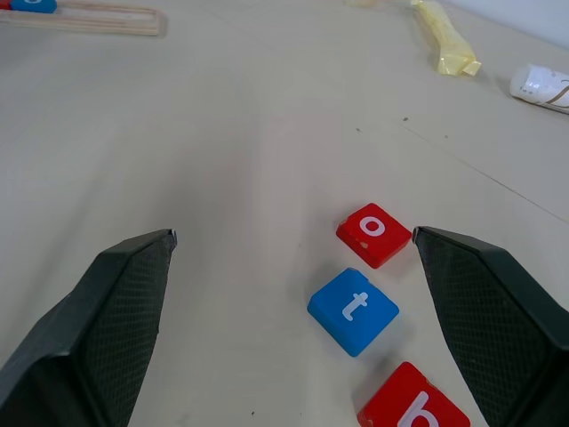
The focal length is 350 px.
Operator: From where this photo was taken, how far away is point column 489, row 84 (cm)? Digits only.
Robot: 36.5
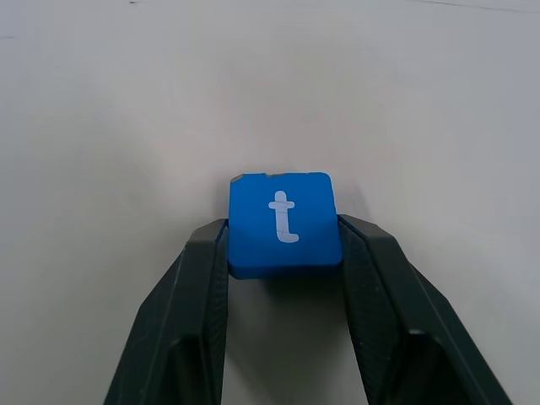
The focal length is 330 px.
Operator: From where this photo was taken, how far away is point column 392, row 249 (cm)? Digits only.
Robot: 7.2
